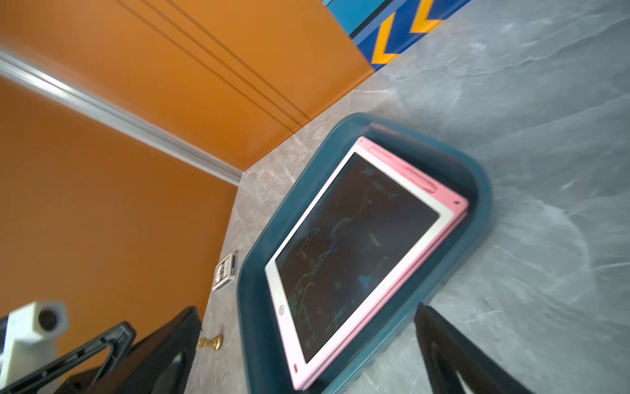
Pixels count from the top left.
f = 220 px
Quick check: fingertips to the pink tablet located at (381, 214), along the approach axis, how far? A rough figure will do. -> Still 7 inches.
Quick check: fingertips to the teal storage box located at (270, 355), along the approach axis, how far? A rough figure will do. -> Still 5 inches.
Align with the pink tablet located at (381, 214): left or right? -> The pink tablet located at (381, 214)? right.
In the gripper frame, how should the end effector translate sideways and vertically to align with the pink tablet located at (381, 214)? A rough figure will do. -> The gripper should go 4 inches to the right and 2 inches down.
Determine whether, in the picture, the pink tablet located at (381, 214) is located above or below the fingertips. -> The pink tablet located at (381, 214) appears above the fingertips in the picture.
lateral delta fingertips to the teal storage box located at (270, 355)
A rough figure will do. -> 2 inches to the left, more or less.
